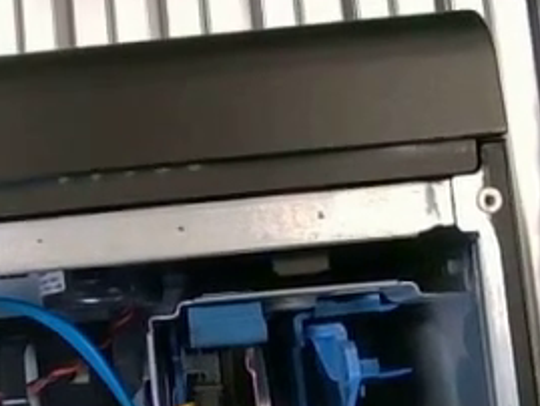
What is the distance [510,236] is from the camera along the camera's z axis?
165 millimetres

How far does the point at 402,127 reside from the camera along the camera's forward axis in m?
0.164

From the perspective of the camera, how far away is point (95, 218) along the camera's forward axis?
156mm

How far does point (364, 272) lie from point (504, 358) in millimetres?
33

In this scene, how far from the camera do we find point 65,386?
0.212m

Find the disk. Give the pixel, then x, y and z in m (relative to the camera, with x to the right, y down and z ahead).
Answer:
(241, 326), at (-0.006, 0.026, 0.167)

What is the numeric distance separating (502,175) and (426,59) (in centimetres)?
2.8

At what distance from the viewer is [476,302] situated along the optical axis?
168 millimetres

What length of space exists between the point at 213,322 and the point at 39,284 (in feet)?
0.158

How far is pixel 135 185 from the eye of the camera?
0.158m

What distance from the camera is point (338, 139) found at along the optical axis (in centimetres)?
16.2

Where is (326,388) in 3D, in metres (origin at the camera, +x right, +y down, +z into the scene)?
(0.014, 0.047, 0.200)

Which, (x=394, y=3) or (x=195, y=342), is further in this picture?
(x=394, y=3)

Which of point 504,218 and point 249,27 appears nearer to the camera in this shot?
point 504,218

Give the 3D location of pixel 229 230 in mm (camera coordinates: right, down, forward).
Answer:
(-8, 6, 158)

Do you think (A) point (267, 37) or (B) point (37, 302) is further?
(B) point (37, 302)

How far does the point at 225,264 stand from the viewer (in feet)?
0.566

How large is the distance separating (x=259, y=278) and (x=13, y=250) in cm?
5.3
